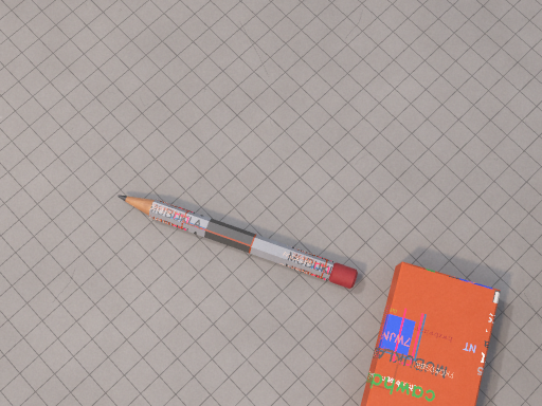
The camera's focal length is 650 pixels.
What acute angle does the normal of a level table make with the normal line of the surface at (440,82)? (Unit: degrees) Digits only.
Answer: 0
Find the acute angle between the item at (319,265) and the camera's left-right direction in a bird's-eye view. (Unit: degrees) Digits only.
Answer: 20
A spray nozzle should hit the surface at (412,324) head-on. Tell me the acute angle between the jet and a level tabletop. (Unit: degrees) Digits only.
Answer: 90
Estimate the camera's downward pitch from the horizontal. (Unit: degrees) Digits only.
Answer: 77
